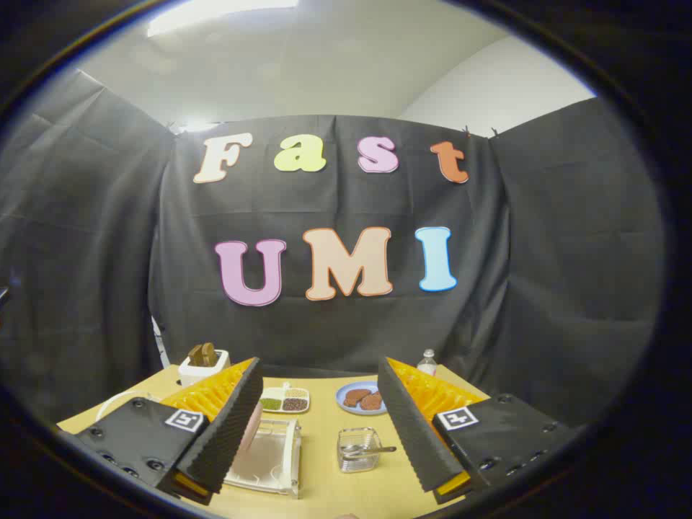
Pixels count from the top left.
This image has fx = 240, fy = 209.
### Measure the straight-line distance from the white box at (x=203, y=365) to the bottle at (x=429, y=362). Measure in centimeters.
Estimated: 64.1 cm.

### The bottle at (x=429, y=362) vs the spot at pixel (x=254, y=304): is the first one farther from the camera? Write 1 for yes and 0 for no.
0

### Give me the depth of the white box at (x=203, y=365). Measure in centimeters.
Approximately 50.3 cm.

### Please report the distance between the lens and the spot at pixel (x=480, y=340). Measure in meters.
I'd estimate 0.868 m.

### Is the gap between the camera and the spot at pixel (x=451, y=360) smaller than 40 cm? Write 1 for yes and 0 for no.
0

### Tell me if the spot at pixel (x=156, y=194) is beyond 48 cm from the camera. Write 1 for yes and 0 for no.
1

